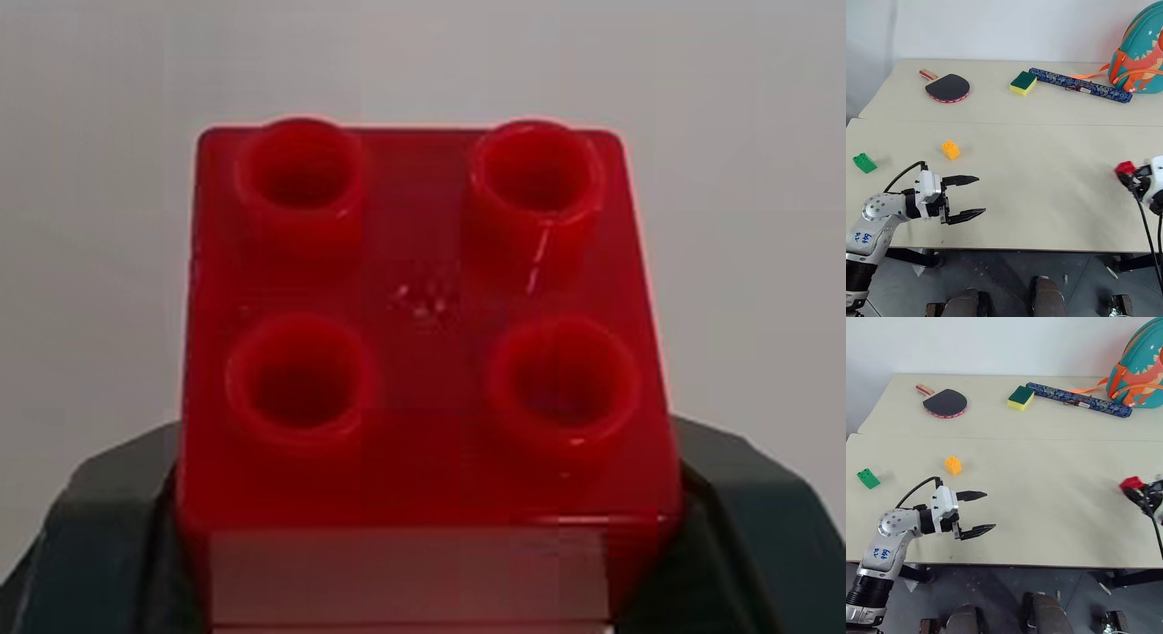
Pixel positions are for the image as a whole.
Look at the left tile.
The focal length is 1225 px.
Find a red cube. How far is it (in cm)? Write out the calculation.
Pixel: (417, 390)
Edges: (183, 404), (665, 404)
Apparent span = 665 - 183 = 482 px
Real span ≈ 3.1 cm
Distance = focal length * real span / apparent span = 1225 * 3.1 / 482 = 7.9 cm
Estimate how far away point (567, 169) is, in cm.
8.3
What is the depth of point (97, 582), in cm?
6.8
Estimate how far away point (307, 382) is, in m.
0.078
